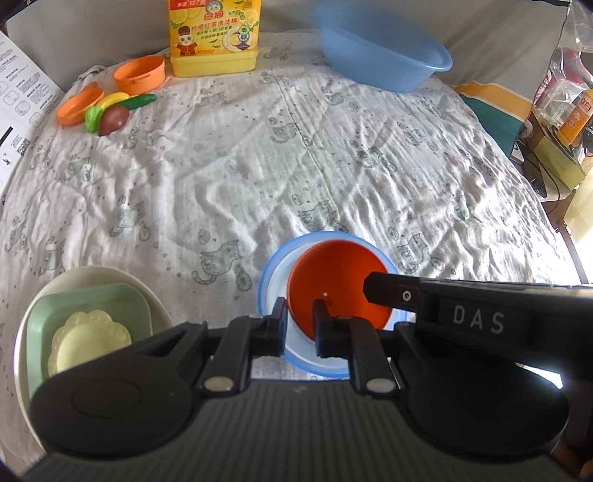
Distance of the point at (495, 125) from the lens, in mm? 467 millimeters.
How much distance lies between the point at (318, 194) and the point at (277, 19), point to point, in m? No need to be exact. 0.44 meters.
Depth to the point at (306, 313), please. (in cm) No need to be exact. 15 centimeters.
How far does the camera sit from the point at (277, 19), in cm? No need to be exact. 43 centimeters.
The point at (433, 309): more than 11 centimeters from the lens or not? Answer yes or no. No.
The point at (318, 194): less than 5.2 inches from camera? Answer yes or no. No.
